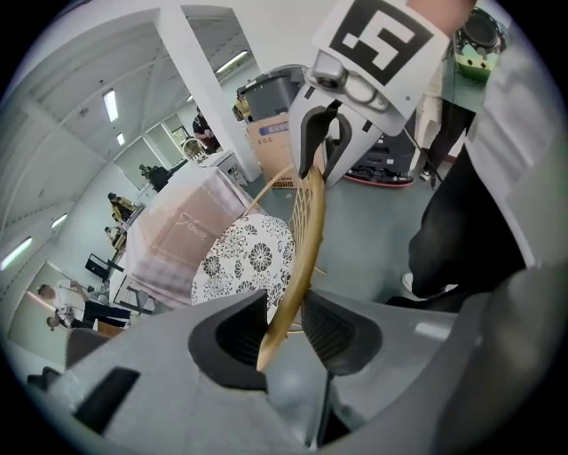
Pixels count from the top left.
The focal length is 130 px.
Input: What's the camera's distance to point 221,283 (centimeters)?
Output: About 35.2 cm
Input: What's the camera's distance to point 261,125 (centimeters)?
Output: About 94.4 cm
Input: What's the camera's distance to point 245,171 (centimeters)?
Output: About 158.2 cm
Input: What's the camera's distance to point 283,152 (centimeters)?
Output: About 106.7 cm
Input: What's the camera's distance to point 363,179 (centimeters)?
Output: About 100.3 cm
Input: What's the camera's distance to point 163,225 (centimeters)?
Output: About 41.9 cm
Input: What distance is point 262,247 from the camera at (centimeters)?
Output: About 39.0 cm
